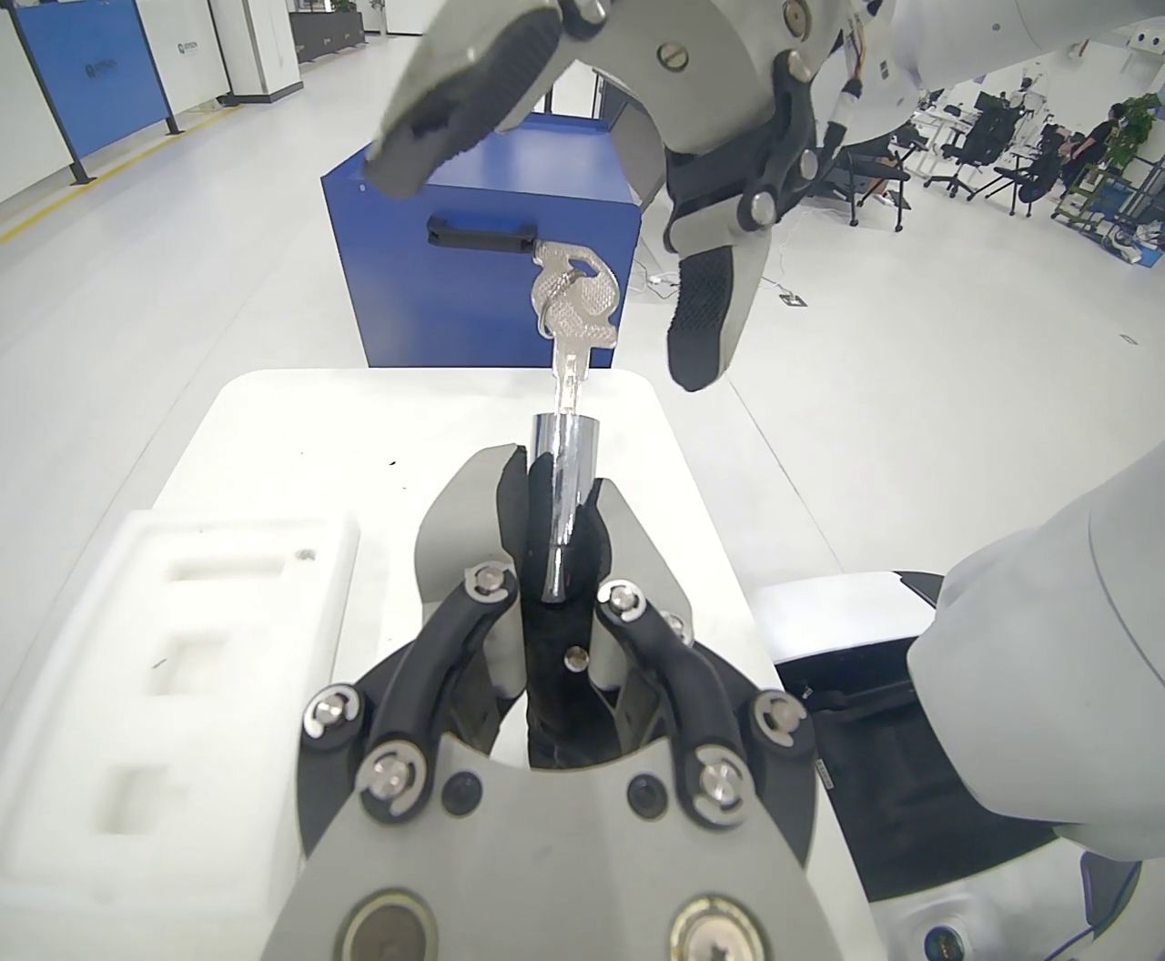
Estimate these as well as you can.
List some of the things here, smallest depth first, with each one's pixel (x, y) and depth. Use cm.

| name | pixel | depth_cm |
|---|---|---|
| white foam tray | [147, 770] | 26.4 |
| blue cabinet | [443, 275] | 60.1 |
| black office chair | [873, 160] | 335.3 |
| black office chair | [992, 133] | 367.4 |

